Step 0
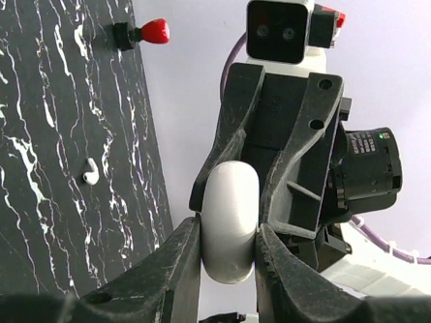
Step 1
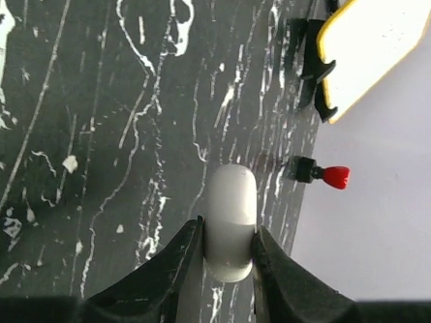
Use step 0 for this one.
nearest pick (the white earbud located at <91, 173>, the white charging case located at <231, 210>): The white charging case.
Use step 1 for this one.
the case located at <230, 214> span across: 19 mm.
